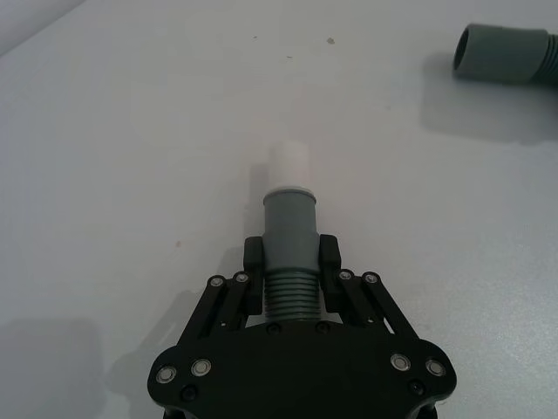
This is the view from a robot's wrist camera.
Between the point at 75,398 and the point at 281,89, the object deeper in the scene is the point at 281,89.
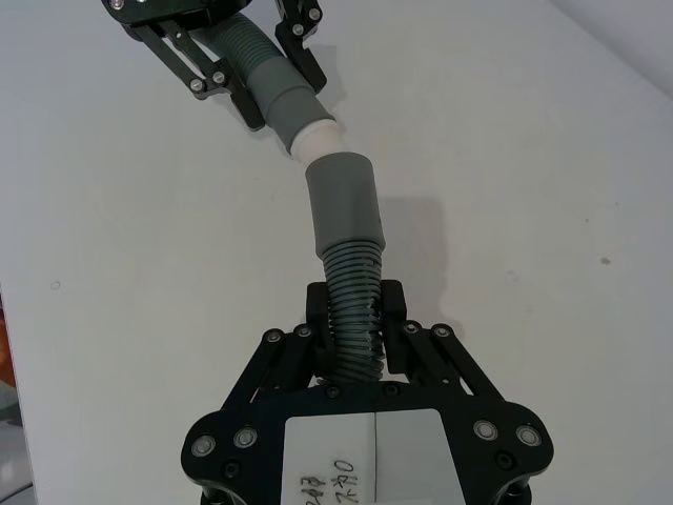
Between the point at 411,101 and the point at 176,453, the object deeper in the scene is the point at 411,101.
